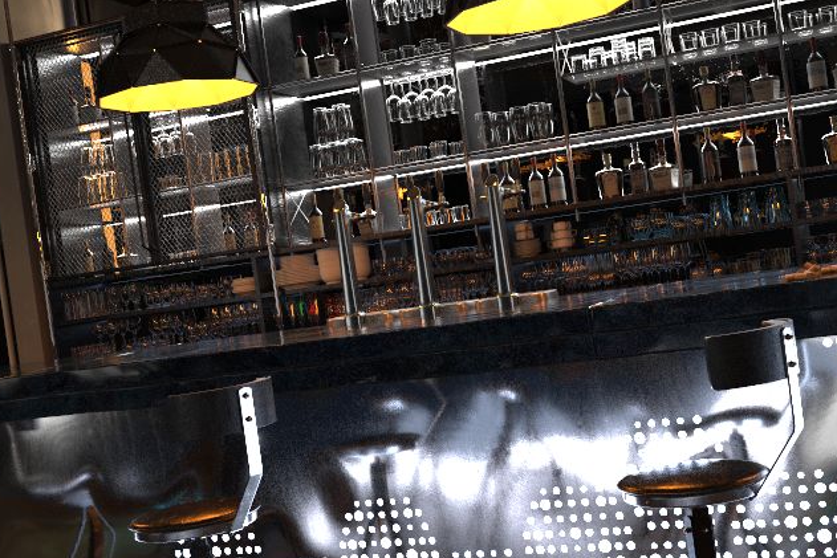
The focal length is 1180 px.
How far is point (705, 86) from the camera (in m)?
6.05
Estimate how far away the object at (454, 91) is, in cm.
664.8
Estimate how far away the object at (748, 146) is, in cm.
605.3
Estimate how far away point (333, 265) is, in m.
6.66
